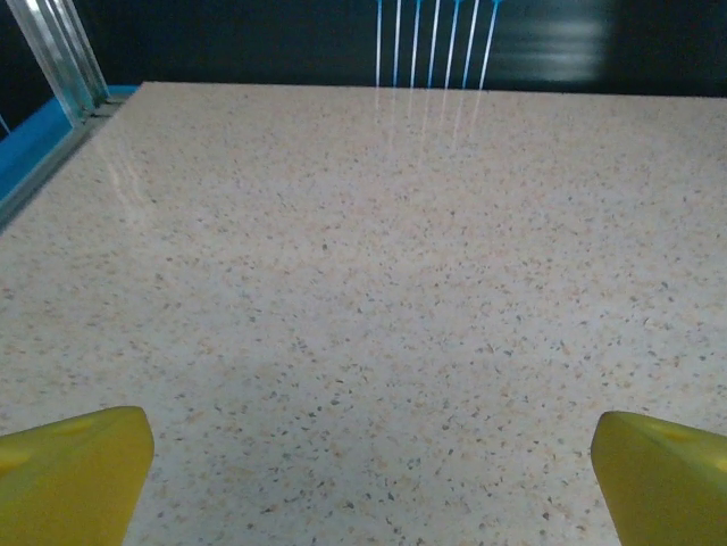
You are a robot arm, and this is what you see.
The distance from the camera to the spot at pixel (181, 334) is 24 cm.
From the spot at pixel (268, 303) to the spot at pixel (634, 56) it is 45 cm.
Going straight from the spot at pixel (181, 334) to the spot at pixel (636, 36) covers 50 cm.
